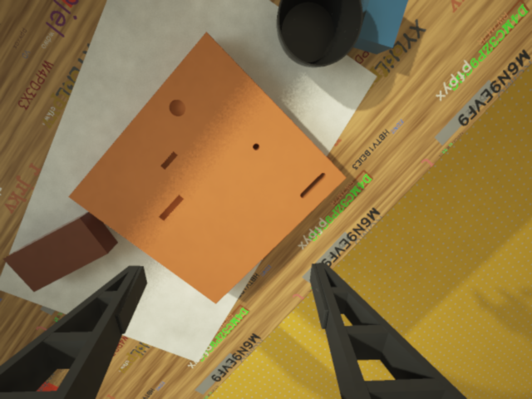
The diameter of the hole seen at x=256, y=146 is 6 millimetres.
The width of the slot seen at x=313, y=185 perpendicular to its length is 5 millimetres.
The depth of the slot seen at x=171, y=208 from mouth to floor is 5 millimetres.
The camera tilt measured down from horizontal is 72 degrees.
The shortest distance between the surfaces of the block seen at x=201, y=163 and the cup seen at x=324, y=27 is 31 millimetres.
